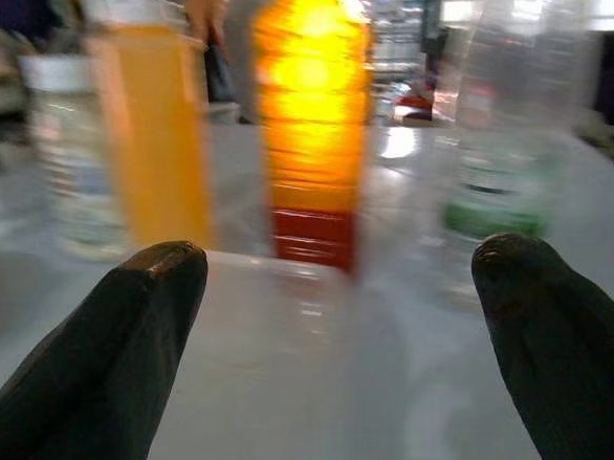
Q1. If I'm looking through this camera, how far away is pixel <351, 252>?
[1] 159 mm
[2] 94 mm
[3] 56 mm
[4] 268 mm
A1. [4]

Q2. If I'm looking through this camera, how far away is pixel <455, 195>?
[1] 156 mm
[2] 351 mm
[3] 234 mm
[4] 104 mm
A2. [3]

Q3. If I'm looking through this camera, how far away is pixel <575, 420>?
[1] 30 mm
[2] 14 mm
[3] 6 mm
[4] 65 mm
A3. [4]

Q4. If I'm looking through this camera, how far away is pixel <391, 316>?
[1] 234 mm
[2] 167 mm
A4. [1]

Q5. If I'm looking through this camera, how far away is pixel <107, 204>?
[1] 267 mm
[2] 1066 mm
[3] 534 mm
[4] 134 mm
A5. [1]

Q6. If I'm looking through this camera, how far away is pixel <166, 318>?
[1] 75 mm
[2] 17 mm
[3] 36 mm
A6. [1]

